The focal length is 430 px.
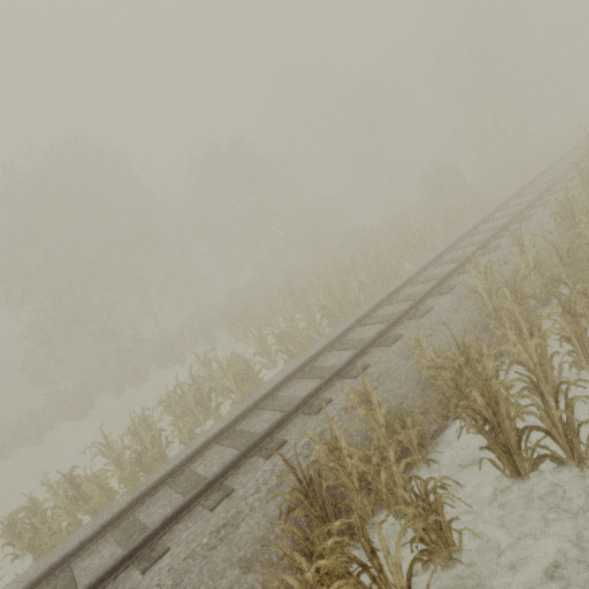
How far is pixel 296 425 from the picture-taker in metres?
7.75

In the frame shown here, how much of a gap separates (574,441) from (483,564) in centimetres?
175

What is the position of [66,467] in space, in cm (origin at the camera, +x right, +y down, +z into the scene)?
(-907, 688, 1628)

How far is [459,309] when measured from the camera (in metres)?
9.72

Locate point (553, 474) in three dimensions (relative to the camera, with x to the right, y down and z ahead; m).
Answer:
(3.28, 2.30, 5.46)

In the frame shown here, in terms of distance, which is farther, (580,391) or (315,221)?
(315,221)

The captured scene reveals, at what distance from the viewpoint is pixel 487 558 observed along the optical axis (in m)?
4.78

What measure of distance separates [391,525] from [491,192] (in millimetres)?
17730

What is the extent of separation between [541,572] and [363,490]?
220 centimetres

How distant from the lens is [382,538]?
12.0ft

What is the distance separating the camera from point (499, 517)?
523 cm

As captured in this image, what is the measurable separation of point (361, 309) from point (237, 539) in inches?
353

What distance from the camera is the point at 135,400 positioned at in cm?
2118

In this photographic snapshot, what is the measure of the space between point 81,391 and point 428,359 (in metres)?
21.7

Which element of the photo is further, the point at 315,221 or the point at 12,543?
the point at 315,221

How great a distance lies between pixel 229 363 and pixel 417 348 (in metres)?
5.62

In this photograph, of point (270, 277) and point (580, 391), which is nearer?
point (580, 391)

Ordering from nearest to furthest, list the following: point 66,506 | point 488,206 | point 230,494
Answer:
point 230,494, point 66,506, point 488,206

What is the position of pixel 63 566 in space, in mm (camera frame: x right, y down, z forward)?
(-3837, 4528, 6695)

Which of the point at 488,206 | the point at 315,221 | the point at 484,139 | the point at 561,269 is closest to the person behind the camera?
the point at 561,269
